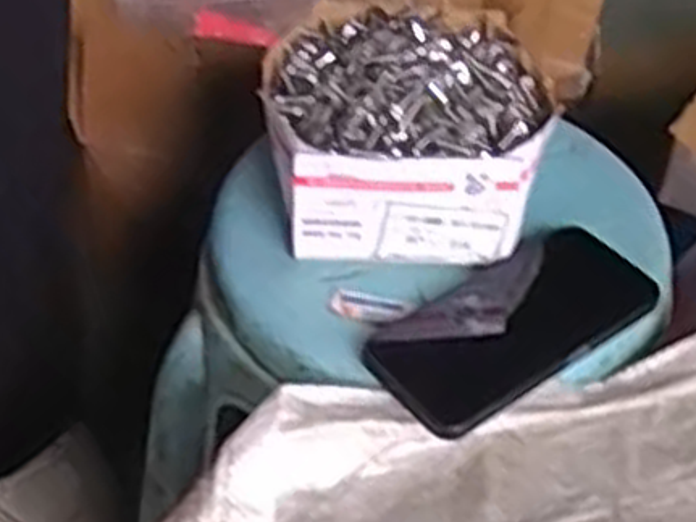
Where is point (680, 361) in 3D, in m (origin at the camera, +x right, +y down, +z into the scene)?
(0.181, 0.054, 0.633)

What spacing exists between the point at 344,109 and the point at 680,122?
17.31 inches

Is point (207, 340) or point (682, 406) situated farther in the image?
point (207, 340)

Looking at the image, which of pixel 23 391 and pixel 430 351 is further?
pixel 23 391

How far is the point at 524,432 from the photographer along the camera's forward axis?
61.7cm

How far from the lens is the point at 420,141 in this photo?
63.2 centimetres

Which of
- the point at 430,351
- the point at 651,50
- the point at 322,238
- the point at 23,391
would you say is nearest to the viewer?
the point at 322,238

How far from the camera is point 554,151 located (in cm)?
74.6

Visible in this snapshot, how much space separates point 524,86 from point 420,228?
116 millimetres

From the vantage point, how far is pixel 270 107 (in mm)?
671

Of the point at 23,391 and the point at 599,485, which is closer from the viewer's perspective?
the point at 599,485

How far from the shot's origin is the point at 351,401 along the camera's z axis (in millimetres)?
600

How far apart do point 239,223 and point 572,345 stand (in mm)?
211

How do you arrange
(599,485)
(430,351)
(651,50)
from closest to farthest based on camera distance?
(599,485) → (430,351) → (651,50)

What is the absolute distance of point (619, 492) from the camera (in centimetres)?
57.9

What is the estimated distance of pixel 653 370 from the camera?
632 millimetres

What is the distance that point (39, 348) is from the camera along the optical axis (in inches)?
34.19

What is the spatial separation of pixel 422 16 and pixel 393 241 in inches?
6.35

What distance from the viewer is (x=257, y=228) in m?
0.694

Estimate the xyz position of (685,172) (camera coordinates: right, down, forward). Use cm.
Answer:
(29.4, -7.7, 99.6)

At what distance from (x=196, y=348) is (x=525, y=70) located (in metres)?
0.264

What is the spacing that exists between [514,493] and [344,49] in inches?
10.82

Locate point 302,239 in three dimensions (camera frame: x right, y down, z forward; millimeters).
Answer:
(-25, -12, 663)
